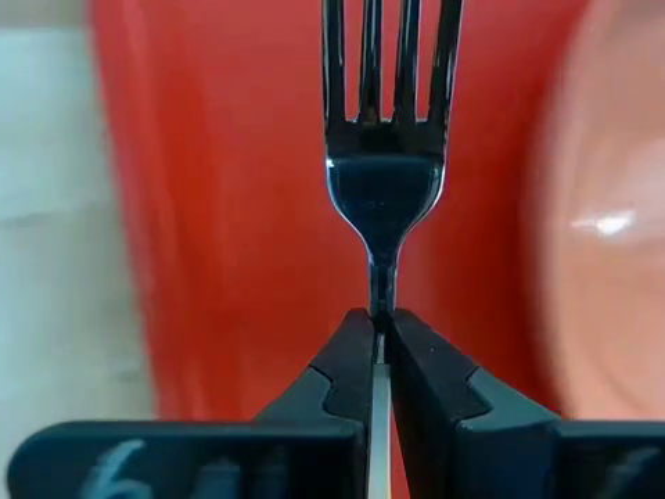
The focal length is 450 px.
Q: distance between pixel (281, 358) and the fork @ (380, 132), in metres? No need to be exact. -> ~0.07m
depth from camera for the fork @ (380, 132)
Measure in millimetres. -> ~96mm
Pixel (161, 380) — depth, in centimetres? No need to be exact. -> ~11cm
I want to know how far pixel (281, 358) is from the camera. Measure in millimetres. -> ~134mm
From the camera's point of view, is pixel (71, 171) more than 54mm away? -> Yes
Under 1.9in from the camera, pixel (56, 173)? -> No
